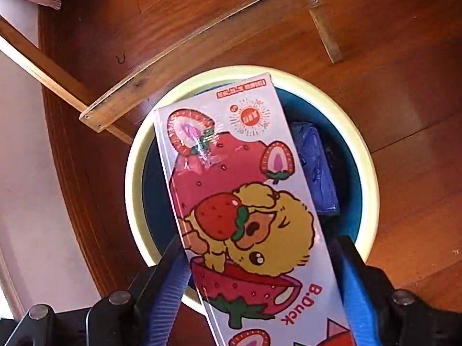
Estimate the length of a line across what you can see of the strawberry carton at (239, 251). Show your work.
Physical size ≈ 5.3 cm
Edge pixels: (190, 266), (320, 227)
Apparent size = √((320 − 190)² + (266 − 227)²) = 136 px
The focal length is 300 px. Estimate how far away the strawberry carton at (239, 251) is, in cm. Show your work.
Distance from the camera = focal length × physical size / apparent size = 300 × 5.3 / 136 = 11.7 cm
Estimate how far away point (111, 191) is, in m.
0.587
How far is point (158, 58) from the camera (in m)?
0.355
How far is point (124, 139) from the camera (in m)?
0.487
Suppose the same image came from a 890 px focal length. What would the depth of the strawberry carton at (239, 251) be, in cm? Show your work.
Distance from the camera = focal length × physical size / apparent size = 890 × 5.3 / 136 = 34.7 cm
